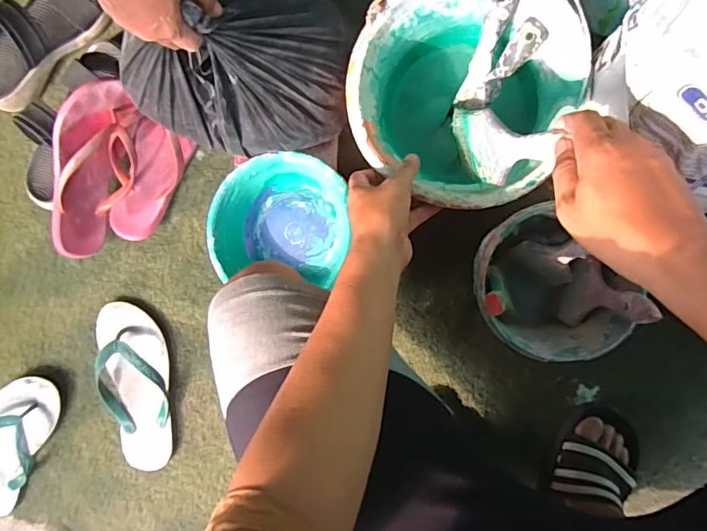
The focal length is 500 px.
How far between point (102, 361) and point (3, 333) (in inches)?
7.97

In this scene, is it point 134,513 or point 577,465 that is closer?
point 577,465

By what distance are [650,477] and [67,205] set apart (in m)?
0.865

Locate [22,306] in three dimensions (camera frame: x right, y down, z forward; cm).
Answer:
(-51.5, 6.4, 78.1)

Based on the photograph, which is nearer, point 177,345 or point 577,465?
point 577,465

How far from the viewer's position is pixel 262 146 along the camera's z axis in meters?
0.618

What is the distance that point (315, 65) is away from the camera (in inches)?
21.82

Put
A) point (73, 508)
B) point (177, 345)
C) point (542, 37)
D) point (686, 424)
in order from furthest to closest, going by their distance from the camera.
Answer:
point (73, 508), point (177, 345), point (686, 424), point (542, 37)

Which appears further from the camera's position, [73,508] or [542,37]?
[73,508]

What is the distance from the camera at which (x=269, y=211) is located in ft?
2.319

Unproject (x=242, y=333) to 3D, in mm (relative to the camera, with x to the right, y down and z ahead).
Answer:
(-98, 60, 442)

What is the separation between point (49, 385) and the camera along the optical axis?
0.770m

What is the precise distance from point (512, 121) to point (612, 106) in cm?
17.7

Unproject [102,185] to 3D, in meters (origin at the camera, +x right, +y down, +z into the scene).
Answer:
(-0.353, -0.112, 0.702)

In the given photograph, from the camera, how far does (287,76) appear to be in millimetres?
544

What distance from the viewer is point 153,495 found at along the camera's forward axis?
2.605 feet

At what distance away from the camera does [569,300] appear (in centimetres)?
60.8

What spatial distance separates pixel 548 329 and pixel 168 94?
0.537m

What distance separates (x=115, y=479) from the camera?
792mm

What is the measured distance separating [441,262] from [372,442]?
0.346 m

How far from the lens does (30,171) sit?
2.376ft

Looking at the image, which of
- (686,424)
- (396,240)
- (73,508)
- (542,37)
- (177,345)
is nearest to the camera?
(396,240)

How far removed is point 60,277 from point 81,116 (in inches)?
10.29
